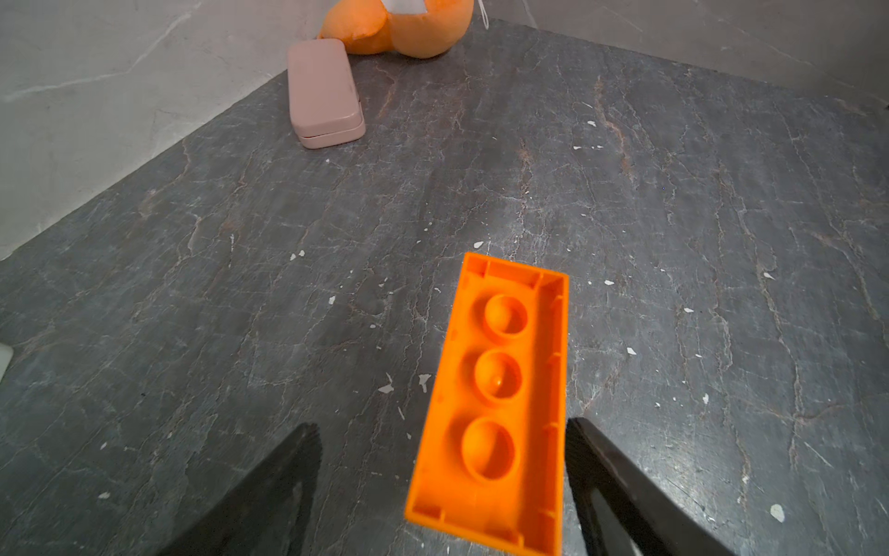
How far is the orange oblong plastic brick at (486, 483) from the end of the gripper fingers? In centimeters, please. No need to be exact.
3 cm
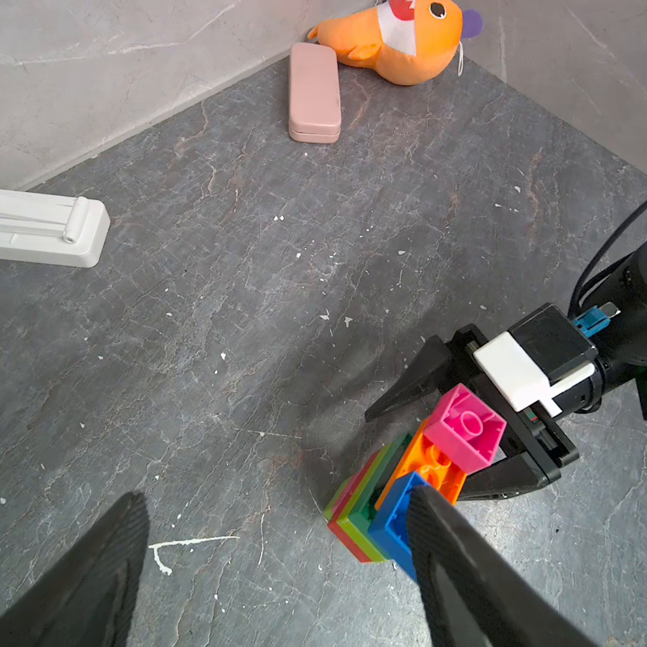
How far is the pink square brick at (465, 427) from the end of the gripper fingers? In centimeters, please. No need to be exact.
15 cm
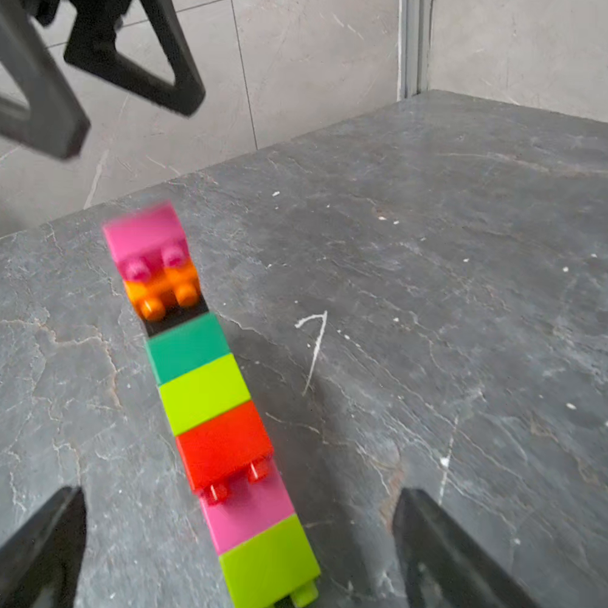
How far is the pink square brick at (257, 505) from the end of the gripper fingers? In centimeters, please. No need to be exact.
6 cm
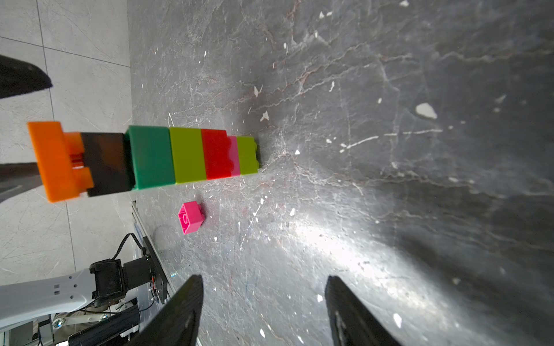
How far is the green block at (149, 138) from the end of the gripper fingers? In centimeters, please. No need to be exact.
9 cm
